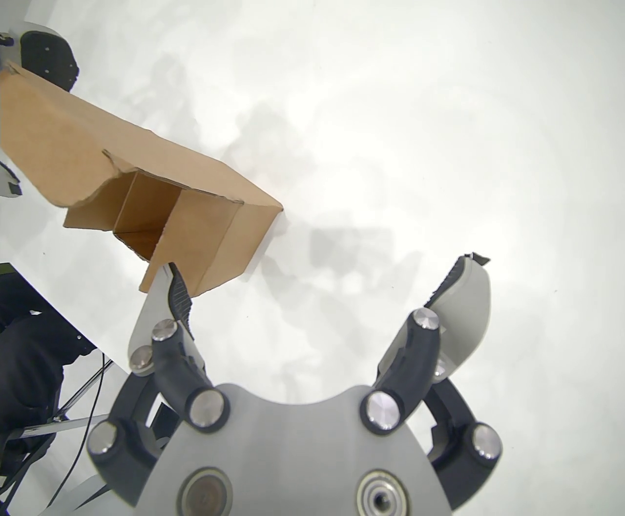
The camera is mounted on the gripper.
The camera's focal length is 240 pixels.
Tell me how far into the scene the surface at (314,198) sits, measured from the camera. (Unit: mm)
213 millimetres

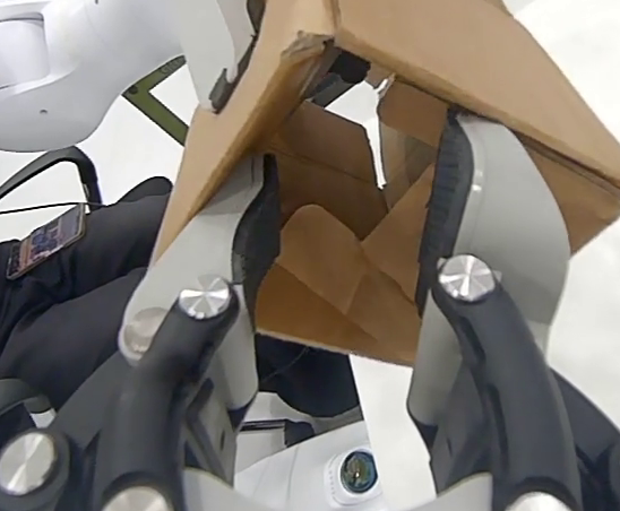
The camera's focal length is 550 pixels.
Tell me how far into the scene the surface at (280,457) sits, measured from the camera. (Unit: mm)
784 millimetres

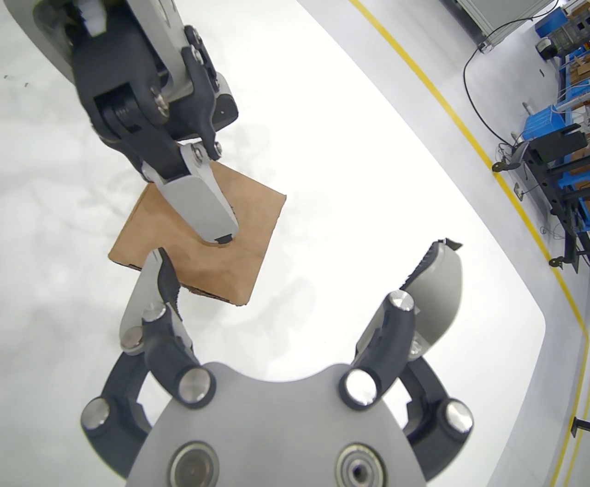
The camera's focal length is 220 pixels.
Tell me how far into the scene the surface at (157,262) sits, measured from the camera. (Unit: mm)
101 millimetres

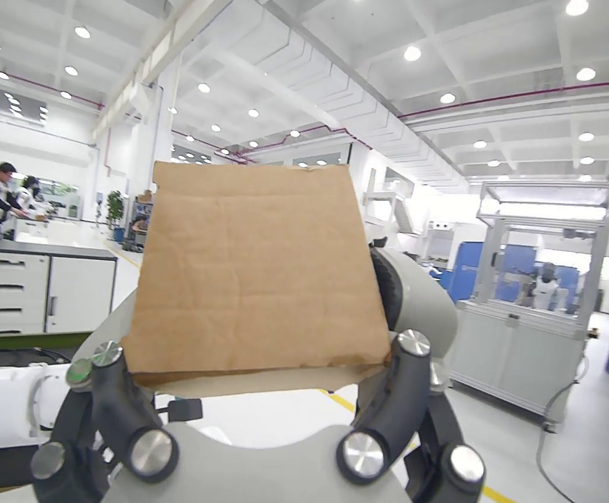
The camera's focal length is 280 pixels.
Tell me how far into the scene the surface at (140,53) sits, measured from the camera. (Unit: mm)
4464 millimetres

